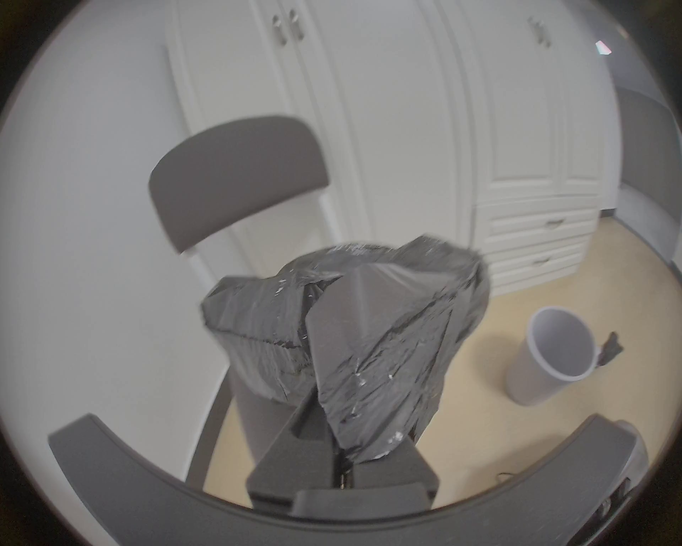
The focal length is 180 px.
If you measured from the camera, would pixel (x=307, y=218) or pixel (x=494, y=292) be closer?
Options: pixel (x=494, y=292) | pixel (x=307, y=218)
pixel (x=307, y=218)

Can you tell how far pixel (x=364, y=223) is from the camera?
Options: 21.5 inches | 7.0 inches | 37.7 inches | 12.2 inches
21.5 inches

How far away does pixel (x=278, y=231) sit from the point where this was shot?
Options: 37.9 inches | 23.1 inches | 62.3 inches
23.1 inches

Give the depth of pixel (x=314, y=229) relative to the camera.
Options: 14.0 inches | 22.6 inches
22.6 inches

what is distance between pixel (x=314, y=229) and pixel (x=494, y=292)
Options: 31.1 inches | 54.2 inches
31.1 inches

